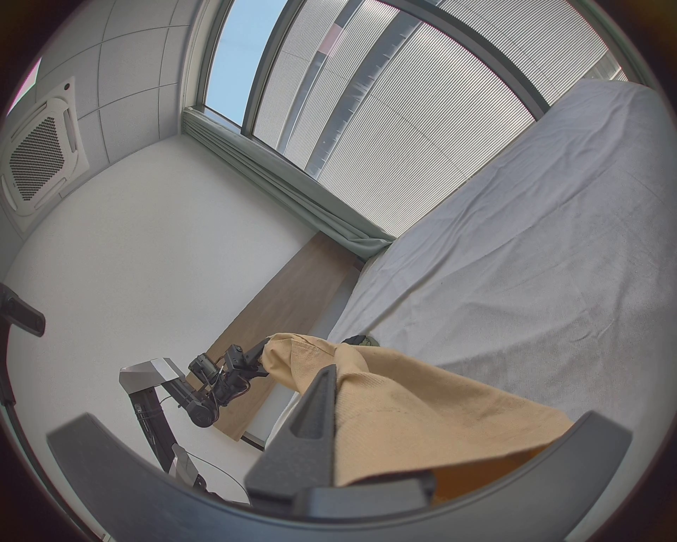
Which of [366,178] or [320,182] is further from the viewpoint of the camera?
[320,182]

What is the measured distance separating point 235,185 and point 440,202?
1.643 meters

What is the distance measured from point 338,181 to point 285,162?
0.435 meters

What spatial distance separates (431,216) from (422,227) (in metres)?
0.085

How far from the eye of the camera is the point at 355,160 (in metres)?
1.133

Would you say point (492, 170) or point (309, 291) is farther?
point (309, 291)

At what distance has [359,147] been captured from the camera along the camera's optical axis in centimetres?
106.8

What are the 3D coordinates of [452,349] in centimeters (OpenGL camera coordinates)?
(24.0, -16.3, -32.5)

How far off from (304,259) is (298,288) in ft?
0.786

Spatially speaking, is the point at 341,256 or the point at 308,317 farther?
the point at 341,256

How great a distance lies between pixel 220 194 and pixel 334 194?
3.107 feet

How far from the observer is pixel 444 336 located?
0.371 m

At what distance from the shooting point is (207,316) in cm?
87.1

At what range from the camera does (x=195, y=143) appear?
4.614ft

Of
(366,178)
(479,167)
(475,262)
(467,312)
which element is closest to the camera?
(467,312)

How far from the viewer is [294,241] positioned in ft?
4.572

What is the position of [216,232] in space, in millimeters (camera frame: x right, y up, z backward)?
(-855, 272, -1128)

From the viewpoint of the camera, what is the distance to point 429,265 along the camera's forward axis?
0.639 m

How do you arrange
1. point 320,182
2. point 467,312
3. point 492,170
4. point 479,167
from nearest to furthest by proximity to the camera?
point 467,312
point 492,170
point 479,167
point 320,182

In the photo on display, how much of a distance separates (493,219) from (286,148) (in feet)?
4.897

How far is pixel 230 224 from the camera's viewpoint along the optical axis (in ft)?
3.958

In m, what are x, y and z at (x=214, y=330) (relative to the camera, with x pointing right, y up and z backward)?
(-0.675, -0.326, -0.855)

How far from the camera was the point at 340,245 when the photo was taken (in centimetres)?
153.3
